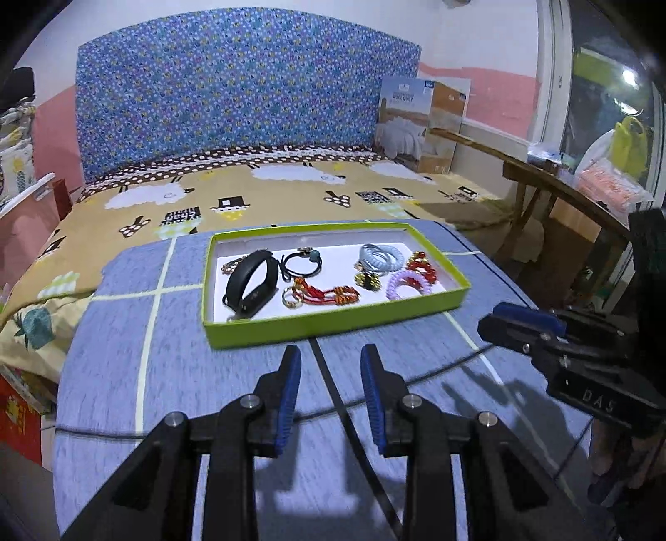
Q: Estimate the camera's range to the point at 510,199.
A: The camera is 102.0 cm from the point at 510,199.
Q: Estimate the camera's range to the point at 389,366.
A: The camera is 20.9 cm from the point at 389,366.
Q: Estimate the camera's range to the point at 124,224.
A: The camera is 48.6 cm from the point at 124,224.
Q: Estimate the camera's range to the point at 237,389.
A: The camera is 17.7 cm from the point at 237,389.
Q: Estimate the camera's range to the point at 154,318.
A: The camera is 21.5 cm from the point at 154,318.
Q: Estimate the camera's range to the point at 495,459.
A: The camera is 4.8 cm from the point at 495,459.
